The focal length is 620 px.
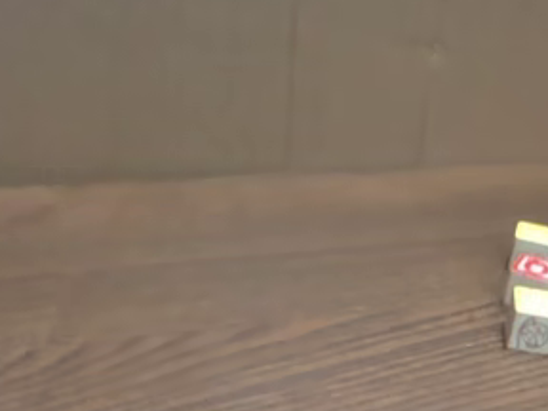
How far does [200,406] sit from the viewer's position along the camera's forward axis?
33.7cm

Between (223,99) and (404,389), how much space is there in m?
0.350

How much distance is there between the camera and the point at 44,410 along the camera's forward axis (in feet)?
1.097

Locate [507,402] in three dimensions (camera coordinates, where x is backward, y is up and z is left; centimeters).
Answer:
(-34.0, -11.4, -13.5)

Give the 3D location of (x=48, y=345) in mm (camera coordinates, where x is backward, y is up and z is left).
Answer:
(-383, -85, 136)

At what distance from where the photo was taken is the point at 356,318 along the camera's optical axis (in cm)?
41.3

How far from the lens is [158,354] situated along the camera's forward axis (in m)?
0.376

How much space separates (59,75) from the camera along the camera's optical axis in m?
0.574

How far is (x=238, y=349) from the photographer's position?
1.255 ft

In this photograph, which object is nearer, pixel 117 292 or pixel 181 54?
pixel 117 292

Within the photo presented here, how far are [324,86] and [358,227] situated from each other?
0.160m

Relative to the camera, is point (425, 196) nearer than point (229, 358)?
No

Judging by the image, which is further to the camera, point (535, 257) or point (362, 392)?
point (535, 257)

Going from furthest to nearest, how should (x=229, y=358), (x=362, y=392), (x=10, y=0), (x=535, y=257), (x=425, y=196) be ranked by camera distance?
(x=425, y=196) → (x=10, y=0) → (x=535, y=257) → (x=229, y=358) → (x=362, y=392)

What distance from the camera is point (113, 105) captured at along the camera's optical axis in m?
0.591

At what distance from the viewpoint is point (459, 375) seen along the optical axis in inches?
14.20

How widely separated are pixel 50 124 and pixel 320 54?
0.847 feet

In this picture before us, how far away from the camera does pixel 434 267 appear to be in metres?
0.474

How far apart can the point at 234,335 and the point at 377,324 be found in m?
0.095

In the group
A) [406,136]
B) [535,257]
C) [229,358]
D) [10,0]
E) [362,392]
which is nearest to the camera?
[362,392]

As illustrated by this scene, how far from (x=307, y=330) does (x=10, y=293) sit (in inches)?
8.04

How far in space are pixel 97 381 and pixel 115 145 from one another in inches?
11.80

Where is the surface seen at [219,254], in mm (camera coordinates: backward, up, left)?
(-487, -38, 41)
